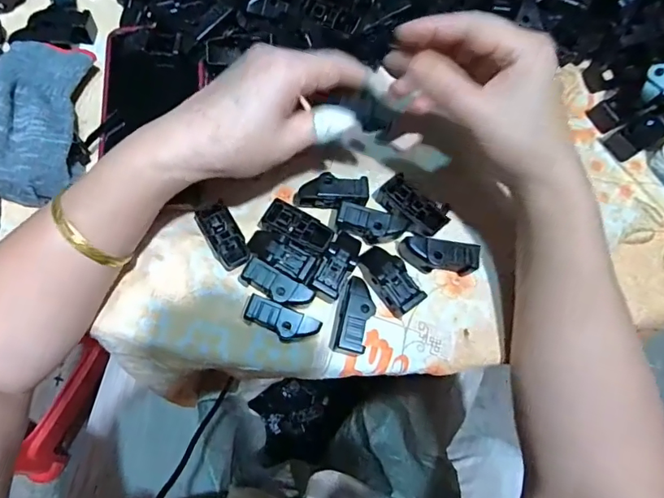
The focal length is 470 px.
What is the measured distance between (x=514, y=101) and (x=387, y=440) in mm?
491

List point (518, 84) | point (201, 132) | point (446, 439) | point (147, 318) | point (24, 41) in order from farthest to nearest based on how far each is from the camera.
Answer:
point (446, 439) > point (24, 41) > point (147, 318) > point (518, 84) > point (201, 132)

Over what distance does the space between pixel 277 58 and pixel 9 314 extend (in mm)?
206

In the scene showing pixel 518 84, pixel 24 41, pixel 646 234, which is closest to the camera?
pixel 518 84

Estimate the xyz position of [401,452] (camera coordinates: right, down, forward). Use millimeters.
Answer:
(82, 255, 610)

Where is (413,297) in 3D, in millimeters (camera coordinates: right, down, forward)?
(51, 32, 319)

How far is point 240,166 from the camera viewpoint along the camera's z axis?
25.2 centimetres

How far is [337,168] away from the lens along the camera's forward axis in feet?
1.183

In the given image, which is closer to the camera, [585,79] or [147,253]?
[147,253]

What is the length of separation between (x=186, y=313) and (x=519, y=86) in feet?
0.788

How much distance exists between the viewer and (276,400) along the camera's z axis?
0.879 meters

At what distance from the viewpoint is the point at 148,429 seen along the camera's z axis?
499 millimetres

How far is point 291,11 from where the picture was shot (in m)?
0.367

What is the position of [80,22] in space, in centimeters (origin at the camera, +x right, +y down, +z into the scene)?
(-20.6, -18.6, 35.8)

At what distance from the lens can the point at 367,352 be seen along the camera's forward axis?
32.1cm

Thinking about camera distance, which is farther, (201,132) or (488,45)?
(488,45)

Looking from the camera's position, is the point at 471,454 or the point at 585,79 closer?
the point at 585,79

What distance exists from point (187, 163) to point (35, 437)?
822 mm

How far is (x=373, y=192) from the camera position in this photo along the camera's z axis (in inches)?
13.88

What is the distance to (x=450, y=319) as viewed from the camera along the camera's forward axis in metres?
0.338

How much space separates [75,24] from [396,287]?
1.072 ft

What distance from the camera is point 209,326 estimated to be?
308mm

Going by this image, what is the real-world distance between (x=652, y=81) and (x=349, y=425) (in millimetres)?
567
